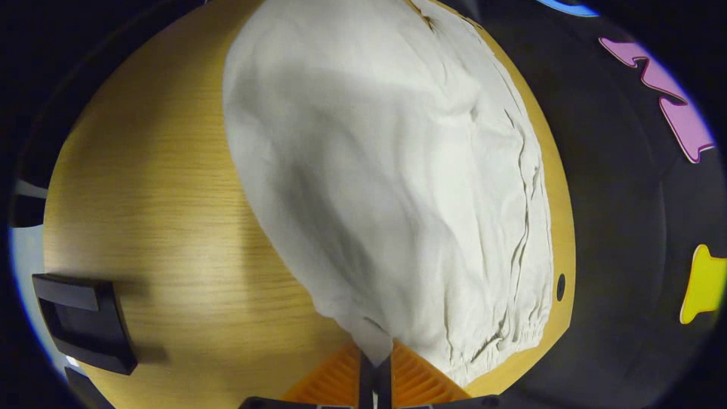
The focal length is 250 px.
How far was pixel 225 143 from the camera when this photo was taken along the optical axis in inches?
4.98

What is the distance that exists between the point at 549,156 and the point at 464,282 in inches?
17.44

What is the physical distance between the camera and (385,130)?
16.8cm

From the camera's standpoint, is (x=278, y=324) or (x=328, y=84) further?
(x=328, y=84)

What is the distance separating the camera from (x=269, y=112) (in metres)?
0.138

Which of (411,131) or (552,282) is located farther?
(552,282)

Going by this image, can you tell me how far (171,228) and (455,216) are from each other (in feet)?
0.651

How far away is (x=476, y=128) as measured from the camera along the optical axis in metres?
0.235

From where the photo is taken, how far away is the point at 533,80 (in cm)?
50.0

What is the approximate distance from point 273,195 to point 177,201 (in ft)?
0.192

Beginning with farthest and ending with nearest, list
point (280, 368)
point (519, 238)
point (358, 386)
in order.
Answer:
point (519, 238) → point (280, 368) → point (358, 386)

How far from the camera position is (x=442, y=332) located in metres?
0.149

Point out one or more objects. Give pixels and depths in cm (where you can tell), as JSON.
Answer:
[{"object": "dark rectangular block", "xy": [83, 321]}, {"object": "trousers", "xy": [384, 162], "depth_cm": 16.1}, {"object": "table", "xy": [143, 207]}]

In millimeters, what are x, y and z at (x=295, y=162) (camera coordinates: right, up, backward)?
(-40, 29, -137)

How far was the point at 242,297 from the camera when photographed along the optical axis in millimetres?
111

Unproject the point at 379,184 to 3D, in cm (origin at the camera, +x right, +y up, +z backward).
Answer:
(1.0, 1.5, -15.4)

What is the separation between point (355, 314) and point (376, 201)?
0.079 metres

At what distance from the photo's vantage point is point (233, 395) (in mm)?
85
